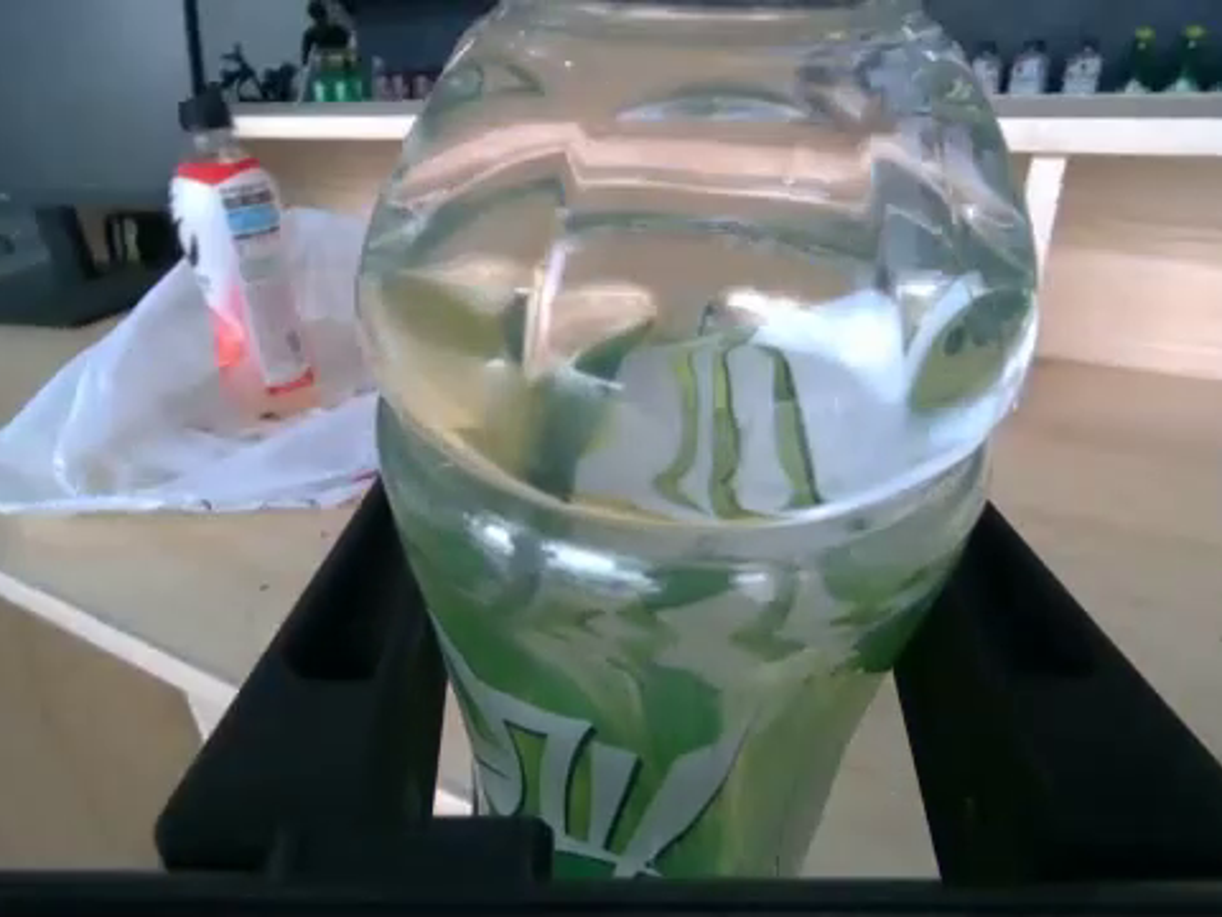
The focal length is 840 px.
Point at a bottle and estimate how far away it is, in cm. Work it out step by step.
Pixel: (225, 189)
Endpoints: (193, 267), (284, 241)
Apparent span = √((284 − 193)² + (267 − 241)²) = 95 px
Real span ≈ 5.8 cm
Distance = focal length × real span / apparent span = 840 × 5.8 / 95 = 51.3 cm
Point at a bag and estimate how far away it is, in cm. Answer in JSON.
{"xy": [128, 441], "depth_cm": 52.8}
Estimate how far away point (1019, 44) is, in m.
1.713
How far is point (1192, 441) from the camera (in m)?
0.456
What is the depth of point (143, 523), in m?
0.461
